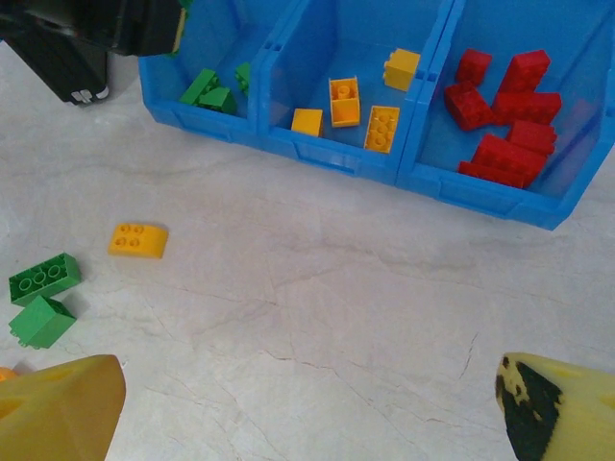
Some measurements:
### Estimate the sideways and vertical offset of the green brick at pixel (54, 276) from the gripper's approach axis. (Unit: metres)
left by 0.267 metres, down by 0.145 metres

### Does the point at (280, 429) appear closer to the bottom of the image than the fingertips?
yes

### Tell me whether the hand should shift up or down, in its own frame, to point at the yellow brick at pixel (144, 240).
down

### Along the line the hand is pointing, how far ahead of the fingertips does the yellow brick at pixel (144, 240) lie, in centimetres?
29.1 centimetres

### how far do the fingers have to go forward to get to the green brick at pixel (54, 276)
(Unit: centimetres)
26.6 centimetres

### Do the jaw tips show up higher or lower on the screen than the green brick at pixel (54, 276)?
lower

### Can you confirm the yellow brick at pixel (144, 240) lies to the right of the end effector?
no

